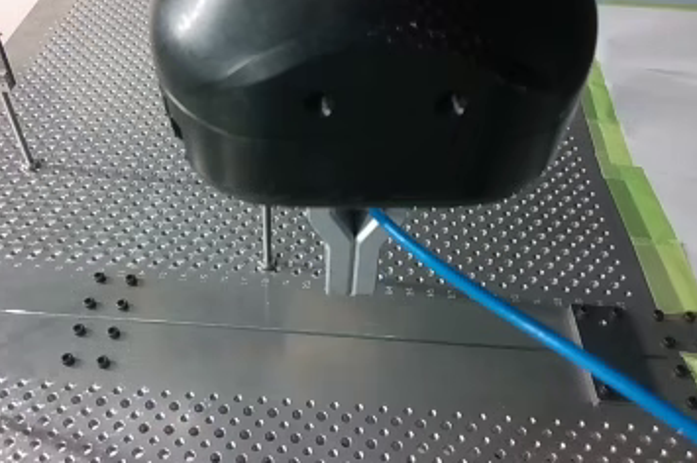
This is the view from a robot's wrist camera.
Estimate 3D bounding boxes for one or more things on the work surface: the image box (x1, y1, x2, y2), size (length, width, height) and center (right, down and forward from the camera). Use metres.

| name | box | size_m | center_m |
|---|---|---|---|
| metal post | [259, 204, 275, 271] | [0.021, 0.012, 0.062] | [-0.076, 0.009, 0.566] |

